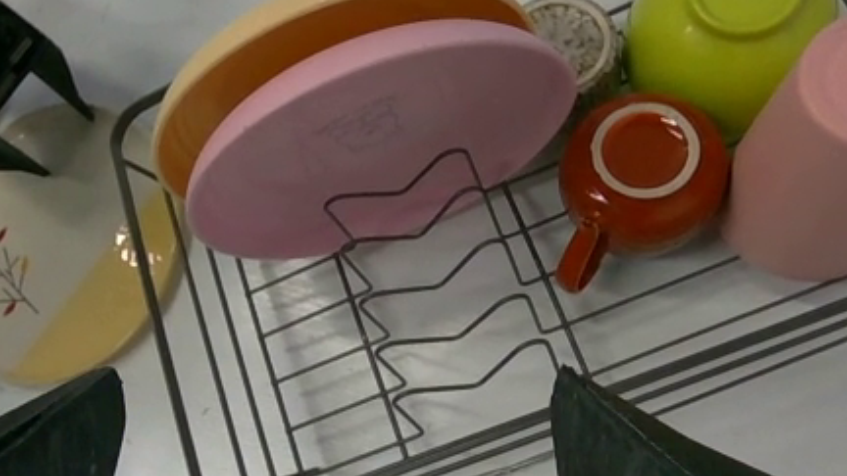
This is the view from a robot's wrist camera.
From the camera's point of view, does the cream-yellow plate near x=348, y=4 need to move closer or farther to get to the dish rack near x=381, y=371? farther
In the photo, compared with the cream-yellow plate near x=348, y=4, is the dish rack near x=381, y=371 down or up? down
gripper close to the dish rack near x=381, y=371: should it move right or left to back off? left
